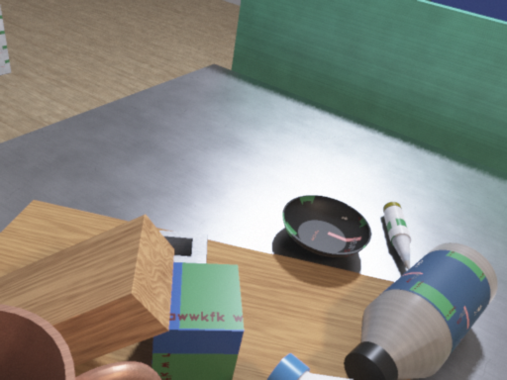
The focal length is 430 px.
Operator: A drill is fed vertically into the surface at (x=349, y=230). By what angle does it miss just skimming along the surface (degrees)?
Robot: 55
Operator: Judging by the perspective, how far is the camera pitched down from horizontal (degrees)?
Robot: 35
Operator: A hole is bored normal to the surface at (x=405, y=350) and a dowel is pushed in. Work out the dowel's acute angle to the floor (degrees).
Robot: 48
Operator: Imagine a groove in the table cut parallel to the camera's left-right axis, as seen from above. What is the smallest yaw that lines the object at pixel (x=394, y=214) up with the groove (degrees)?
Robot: 84
